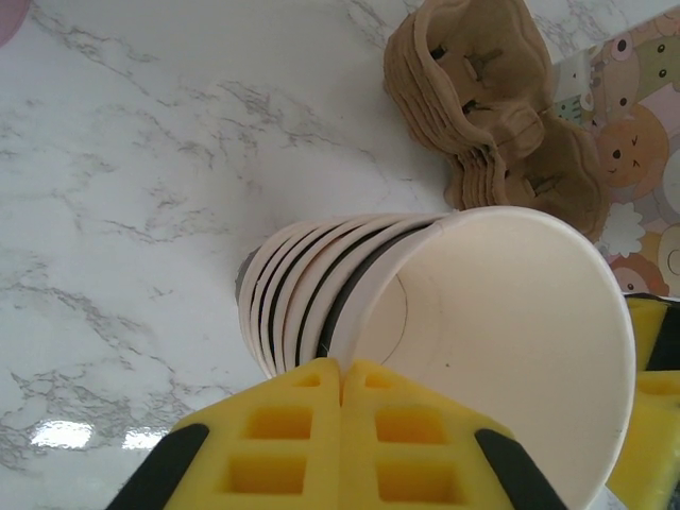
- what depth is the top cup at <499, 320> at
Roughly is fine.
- ~15 cm
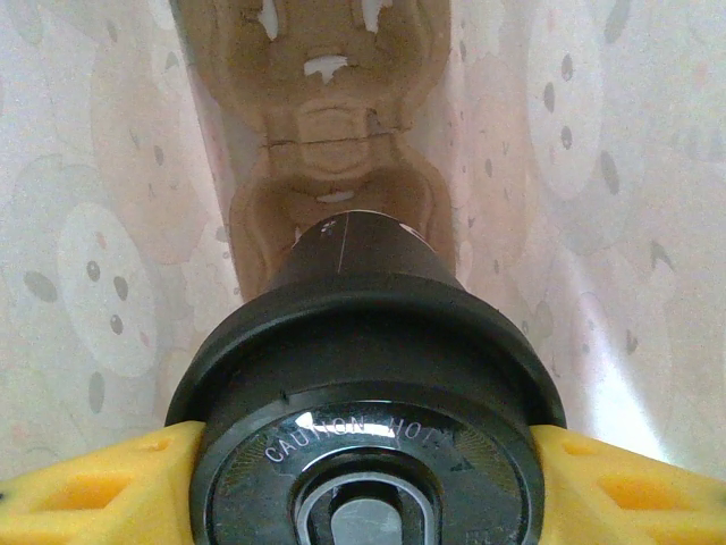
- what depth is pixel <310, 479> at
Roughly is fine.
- ~7 cm
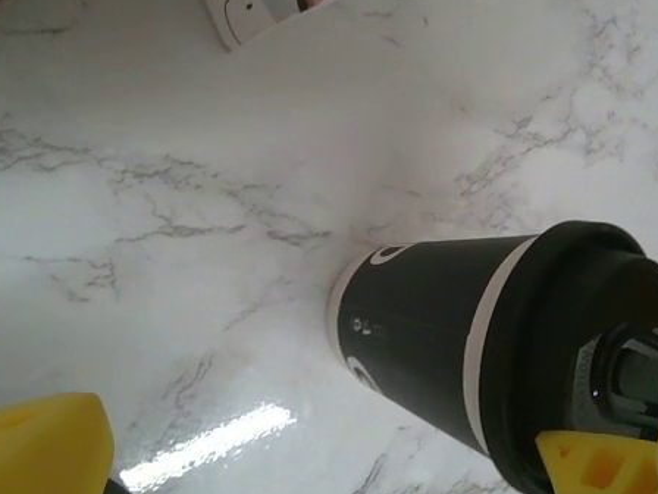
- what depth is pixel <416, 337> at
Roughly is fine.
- ~19 cm
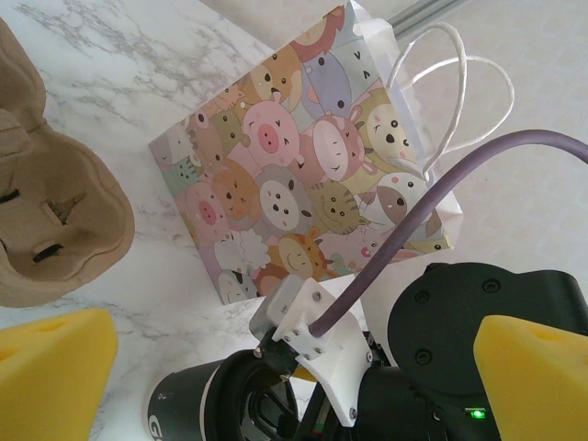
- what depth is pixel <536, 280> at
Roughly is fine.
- ~13 cm
